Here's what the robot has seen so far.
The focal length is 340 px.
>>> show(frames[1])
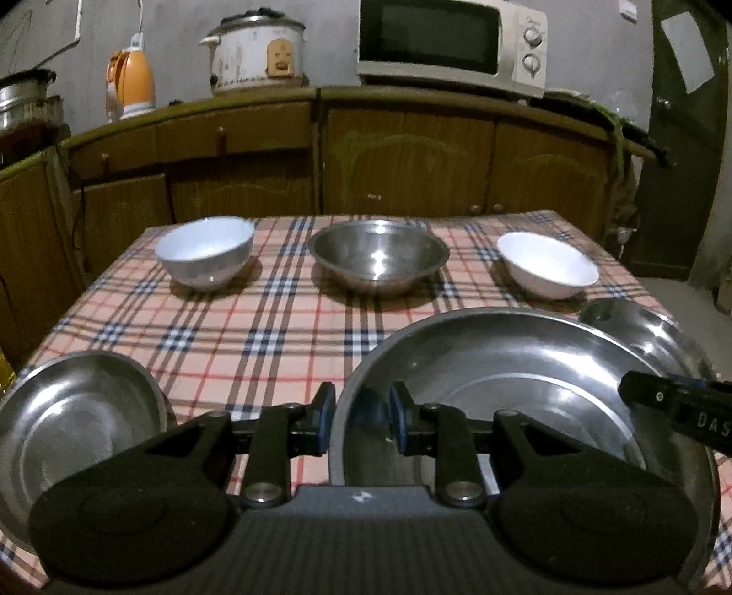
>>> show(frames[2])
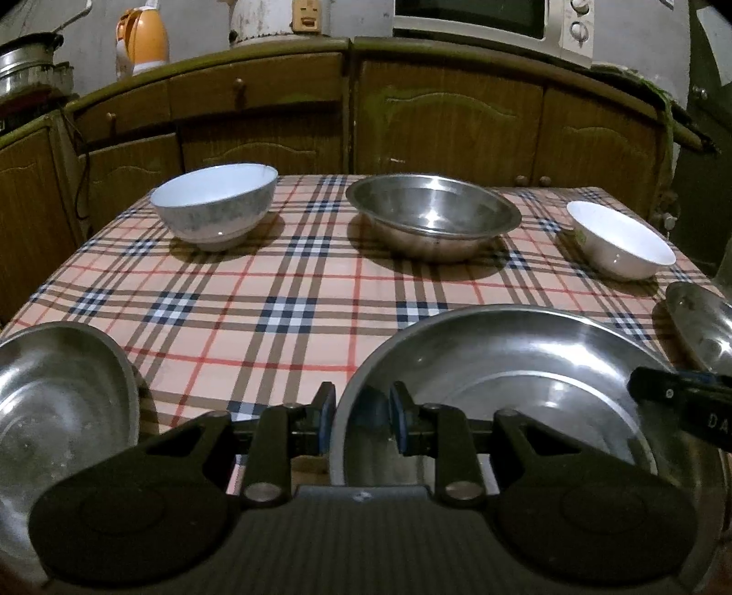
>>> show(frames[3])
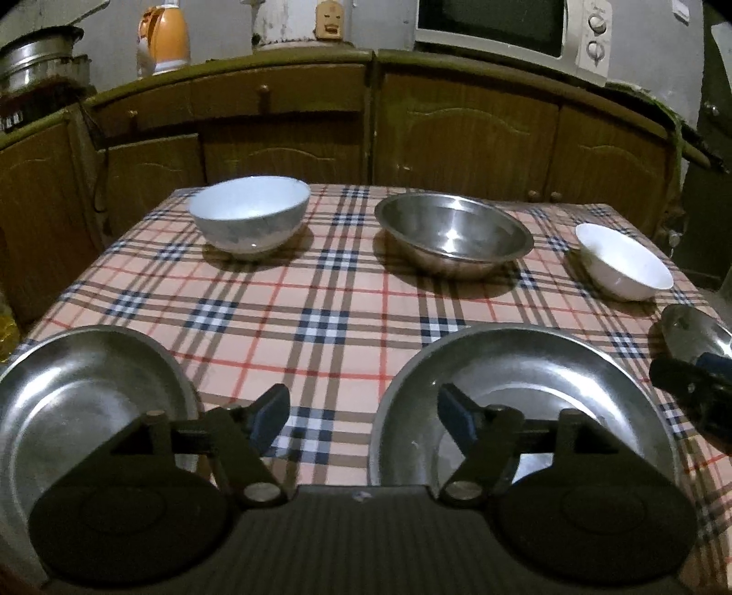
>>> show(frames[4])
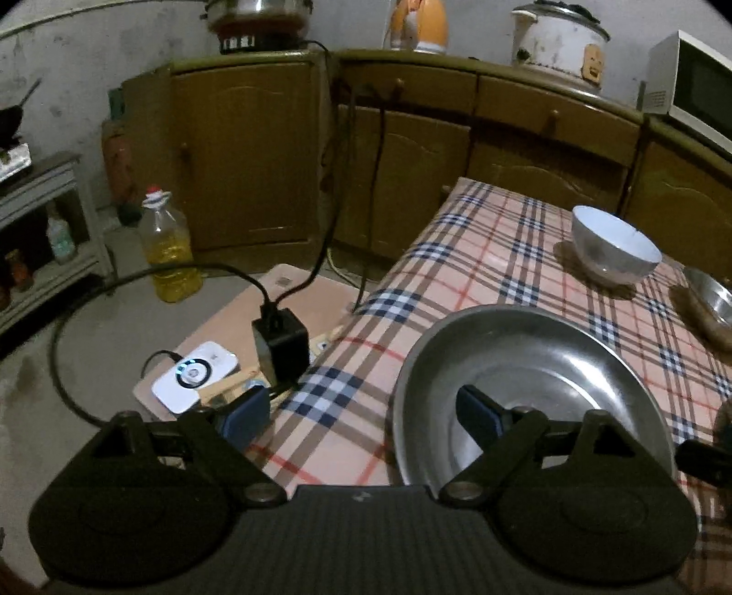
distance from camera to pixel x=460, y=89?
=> Pixel x=460, y=89 lies at roughly 626 millimeters from the camera.
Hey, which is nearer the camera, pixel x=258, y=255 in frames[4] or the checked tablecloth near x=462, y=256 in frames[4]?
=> Looking at pixel x=258, y=255 in frames[4] and the checked tablecloth near x=462, y=256 in frames[4], the camera sits closer to the checked tablecloth near x=462, y=256 in frames[4].
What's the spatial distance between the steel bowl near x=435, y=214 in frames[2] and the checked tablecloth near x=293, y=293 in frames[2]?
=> The steel bowl near x=435, y=214 in frames[2] and the checked tablecloth near x=293, y=293 in frames[2] sit about 192 millimeters from each other.
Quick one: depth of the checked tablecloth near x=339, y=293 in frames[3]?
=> In camera coordinates, the checked tablecloth near x=339, y=293 in frames[3] has a depth of 316 millimeters.
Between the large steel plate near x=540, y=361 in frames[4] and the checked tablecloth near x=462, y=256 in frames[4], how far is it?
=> Straight-line distance, the checked tablecloth near x=462, y=256 in frames[4] to the large steel plate near x=540, y=361 in frames[4]: 145 millimeters.
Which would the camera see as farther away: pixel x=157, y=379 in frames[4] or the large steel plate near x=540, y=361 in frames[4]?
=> For pixel x=157, y=379 in frames[4] versus the large steel plate near x=540, y=361 in frames[4], the deeper object is pixel x=157, y=379 in frames[4].
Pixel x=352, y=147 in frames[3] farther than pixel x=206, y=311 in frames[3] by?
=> Taking pixel x=206, y=311 in frames[3] as the reference, pixel x=352, y=147 in frames[3] is farther away by 363 millimeters.
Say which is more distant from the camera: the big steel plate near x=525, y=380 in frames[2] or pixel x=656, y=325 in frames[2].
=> Ranking the big steel plate near x=525, y=380 in frames[2] and pixel x=656, y=325 in frames[2] by depth, the farther comes out as pixel x=656, y=325 in frames[2].
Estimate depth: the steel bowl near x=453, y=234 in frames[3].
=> The depth of the steel bowl near x=453, y=234 in frames[3] is 393 millimeters.
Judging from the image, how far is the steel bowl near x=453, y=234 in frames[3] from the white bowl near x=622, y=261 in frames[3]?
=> Measured in 3D, the distance from the steel bowl near x=453, y=234 in frames[3] to the white bowl near x=622, y=261 in frames[3] is 257 millimeters.
